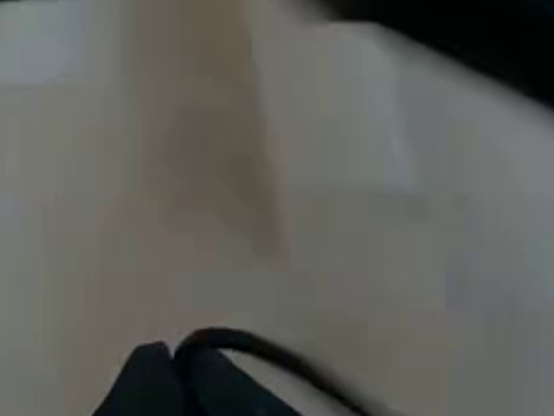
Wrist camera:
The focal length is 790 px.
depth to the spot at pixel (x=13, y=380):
7.0 inches
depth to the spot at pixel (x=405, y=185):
9.4 inches
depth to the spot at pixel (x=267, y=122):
9.6 inches
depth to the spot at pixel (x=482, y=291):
8.7 inches
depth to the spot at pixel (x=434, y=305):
8.5 inches
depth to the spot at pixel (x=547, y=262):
9.1 inches
